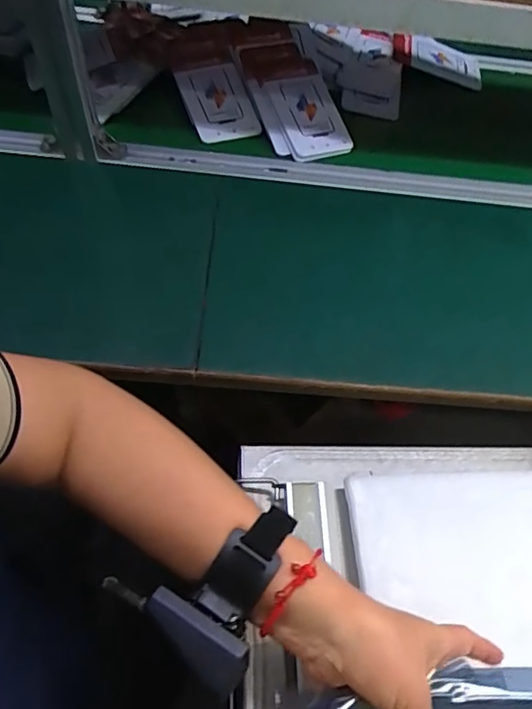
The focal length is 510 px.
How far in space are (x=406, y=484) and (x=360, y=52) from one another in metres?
0.676

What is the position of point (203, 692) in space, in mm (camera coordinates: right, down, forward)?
(-71, 379, 570)

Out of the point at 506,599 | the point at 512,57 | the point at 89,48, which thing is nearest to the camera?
the point at 506,599

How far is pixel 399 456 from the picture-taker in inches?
19.74

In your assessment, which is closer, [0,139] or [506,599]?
[506,599]

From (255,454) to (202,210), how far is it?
324mm

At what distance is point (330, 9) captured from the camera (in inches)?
19.77

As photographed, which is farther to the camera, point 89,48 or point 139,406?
point 89,48

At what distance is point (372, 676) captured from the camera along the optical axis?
285mm

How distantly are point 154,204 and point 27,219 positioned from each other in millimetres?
164

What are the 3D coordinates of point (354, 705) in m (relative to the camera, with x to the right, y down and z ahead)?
(0.055, 0.218, 0.315)

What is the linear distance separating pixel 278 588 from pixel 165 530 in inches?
3.01

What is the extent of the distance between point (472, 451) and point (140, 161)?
0.516m

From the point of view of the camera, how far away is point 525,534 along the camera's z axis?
439mm

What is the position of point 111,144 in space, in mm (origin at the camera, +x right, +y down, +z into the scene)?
(-191, -260, 628)

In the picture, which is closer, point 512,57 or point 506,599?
point 506,599

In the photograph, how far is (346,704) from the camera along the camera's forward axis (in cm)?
31.6

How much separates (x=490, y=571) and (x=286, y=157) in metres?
0.529

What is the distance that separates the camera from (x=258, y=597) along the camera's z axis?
304 millimetres

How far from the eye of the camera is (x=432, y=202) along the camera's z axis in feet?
2.135

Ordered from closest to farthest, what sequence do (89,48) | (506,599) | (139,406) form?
(139,406) → (506,599) → (89,48)

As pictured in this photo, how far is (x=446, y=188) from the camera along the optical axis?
672 millimetres

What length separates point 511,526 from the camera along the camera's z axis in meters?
0.441
